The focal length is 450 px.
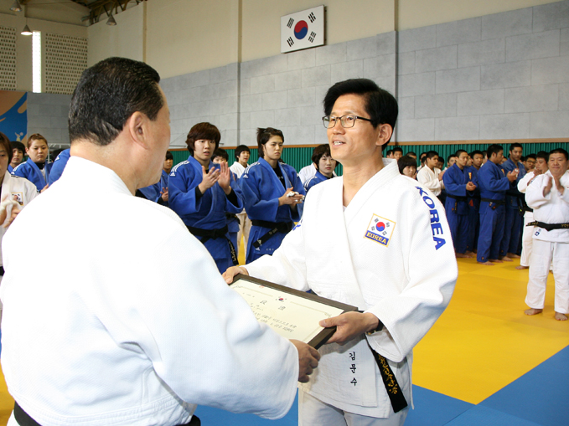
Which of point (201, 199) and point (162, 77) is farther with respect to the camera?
point (162, 77)

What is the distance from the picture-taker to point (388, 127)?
5.97 feet

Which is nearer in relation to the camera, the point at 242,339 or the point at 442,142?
the point at 242,339

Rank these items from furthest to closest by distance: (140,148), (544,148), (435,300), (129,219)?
(544,148) > (435,300) > (140,148) > (129,219)

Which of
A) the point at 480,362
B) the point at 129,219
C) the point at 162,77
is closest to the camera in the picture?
the point at 129,219

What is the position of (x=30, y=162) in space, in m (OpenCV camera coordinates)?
(-3.33, -0.66, 5.98)

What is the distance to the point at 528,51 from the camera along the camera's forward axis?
356 inches

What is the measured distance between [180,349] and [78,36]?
21554 mm

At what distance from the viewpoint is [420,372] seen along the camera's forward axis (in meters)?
3.55

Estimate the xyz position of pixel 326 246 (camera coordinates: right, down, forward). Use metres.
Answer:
(0.16, 0.13, 1.74)

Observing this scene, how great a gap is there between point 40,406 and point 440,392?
2943 millimetres

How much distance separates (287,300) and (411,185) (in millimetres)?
633

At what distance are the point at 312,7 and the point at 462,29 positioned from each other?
4.28m

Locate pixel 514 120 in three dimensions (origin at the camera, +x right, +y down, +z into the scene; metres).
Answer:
(4.81, -1.95, 9.29)

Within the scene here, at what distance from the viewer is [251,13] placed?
13.8 meters

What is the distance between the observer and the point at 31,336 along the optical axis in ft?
2.93

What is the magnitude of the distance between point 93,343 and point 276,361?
0.37m

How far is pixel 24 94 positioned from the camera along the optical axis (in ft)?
58.3

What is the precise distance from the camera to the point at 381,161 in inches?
72.7

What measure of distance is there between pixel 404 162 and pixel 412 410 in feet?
15.9

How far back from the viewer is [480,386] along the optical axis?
3302 millimetres

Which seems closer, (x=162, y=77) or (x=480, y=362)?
(x=480, y=362)

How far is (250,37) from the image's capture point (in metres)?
13.9
